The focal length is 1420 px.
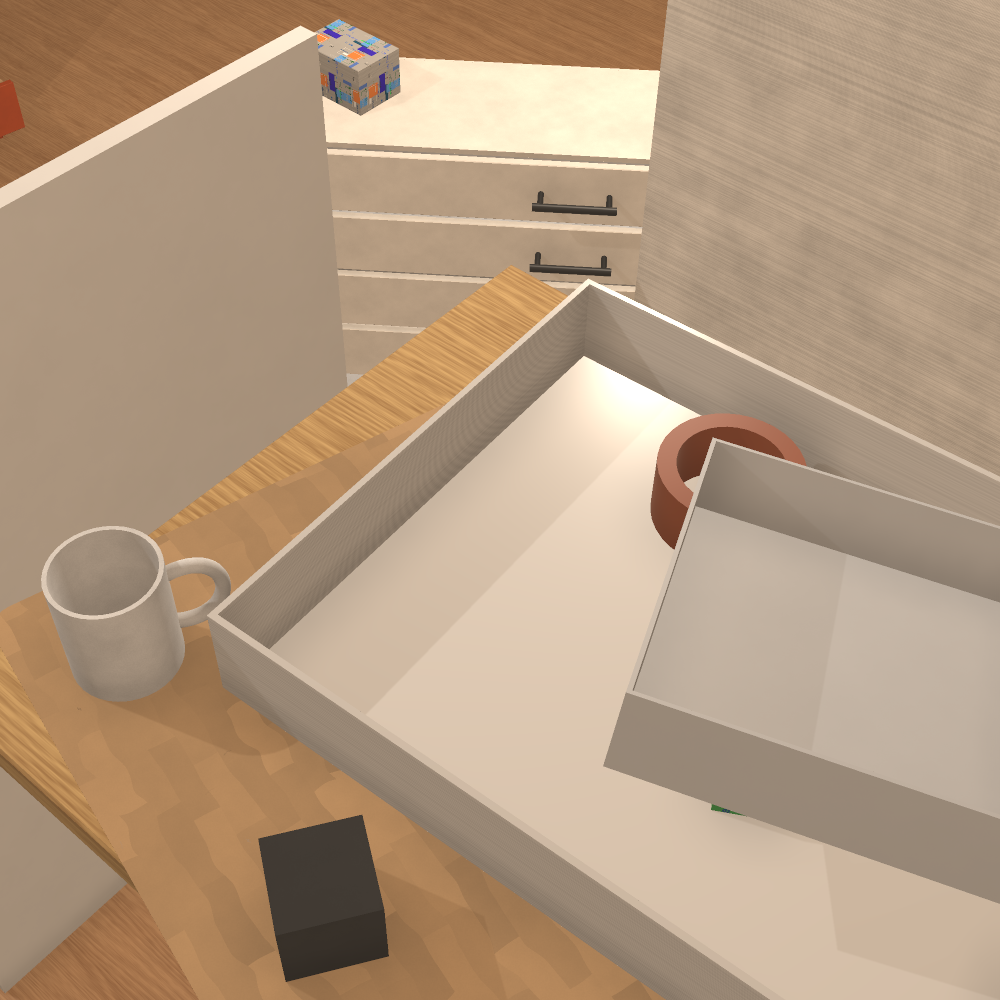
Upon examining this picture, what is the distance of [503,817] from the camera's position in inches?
29.86

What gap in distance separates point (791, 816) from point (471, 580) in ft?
1.00

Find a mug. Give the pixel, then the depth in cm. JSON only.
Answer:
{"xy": [133, 634], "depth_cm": 85.0}

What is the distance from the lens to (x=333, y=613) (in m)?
0.94

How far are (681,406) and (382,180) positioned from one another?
890mm

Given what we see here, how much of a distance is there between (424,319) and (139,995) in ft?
3.16

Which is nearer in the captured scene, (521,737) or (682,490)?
(521,737)

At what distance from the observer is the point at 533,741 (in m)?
0.87

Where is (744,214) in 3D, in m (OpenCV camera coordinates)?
(0.221, -0.258, 1.280)

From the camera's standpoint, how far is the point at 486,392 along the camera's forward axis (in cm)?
100.1

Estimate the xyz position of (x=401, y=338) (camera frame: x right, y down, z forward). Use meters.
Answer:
(-0.142, -0.233, 2.044)

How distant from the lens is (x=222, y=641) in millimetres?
855

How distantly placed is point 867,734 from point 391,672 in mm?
298

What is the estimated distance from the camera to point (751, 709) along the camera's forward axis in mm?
796

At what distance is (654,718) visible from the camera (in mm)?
719

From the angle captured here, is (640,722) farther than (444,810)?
No

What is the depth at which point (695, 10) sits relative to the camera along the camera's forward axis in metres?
1.19

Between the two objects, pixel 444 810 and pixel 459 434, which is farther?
pixel 459 434
